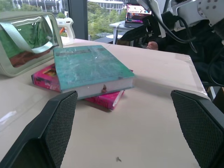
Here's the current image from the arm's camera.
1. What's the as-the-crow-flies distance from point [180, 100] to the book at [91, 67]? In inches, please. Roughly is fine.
About 11in.
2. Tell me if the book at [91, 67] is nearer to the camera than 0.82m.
yep
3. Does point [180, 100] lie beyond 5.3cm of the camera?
yep
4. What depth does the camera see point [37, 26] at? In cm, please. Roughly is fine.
Around 43cm.
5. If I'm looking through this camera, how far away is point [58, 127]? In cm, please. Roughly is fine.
7cm or so.
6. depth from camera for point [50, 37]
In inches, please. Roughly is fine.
The depth is 19in.
